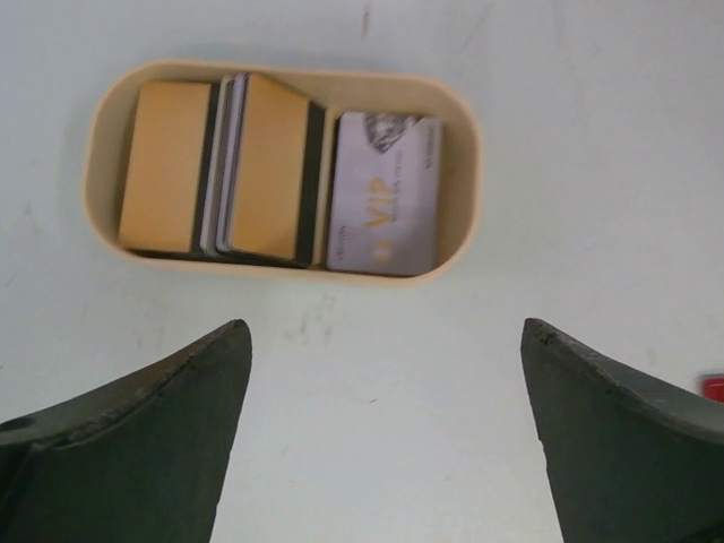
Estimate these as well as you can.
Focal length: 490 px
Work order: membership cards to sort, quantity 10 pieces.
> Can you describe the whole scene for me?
A tan tray with rounded corners sits on a pale, slightly marked surface, holding several cards, some of them gold-coloured and one grey with VIP printed on it. Two dark gripper fingers reach in from the bottom of the view. A small bit of something red shows at the right edge.
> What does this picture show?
It shows a robot gripper's two dark fingers near a tan tray of cards on a pale surface.
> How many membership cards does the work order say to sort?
The work order says to sort 10 pieces.
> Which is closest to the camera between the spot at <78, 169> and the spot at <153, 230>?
The spot at <153, 230>
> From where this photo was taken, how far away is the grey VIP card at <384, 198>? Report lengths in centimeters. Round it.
Roughly 25 centimeters
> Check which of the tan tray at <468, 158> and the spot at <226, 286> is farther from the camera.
The spot at <226, 286>
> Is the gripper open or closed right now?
It is open.
